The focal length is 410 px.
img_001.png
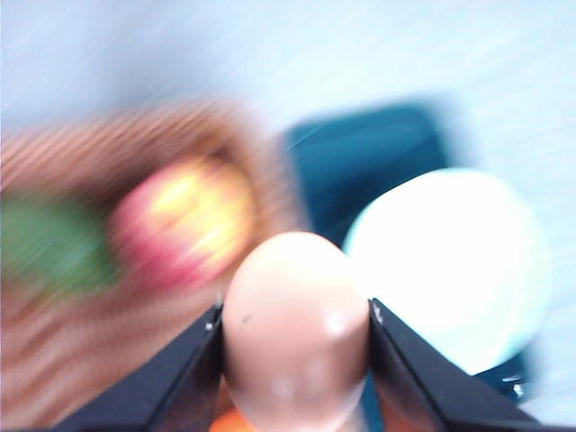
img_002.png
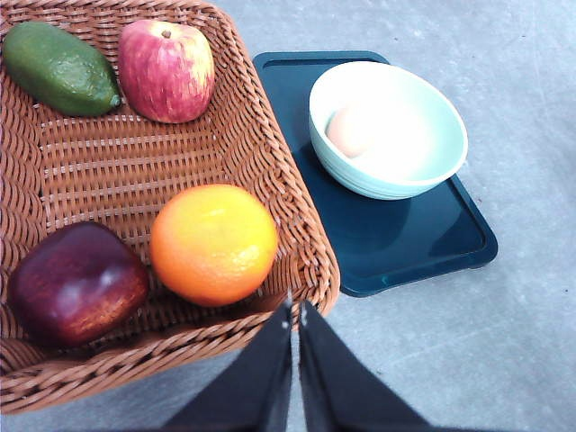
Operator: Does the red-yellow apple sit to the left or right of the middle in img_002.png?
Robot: Left
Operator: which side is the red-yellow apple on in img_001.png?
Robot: Left
